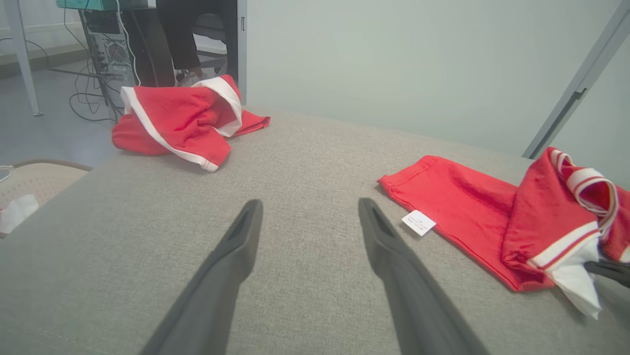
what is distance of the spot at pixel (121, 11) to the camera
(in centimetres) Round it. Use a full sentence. The range from the camera to the spot at pixel (121, 11) is 101 centimeters.
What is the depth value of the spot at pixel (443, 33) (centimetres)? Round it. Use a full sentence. The picture puts the spot at pixel (443, 33) at a depth of 66 centimeters.
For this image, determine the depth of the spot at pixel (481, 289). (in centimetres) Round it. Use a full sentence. The spot at pixel (481, 289) appears at a camera distance of 22 centimeters.
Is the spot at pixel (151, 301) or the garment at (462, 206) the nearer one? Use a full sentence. When the spot at pixel (151, 301) and the garment at (462, 206) are compared by distance to the camera, the closer is the spot at pixel (151, 301).
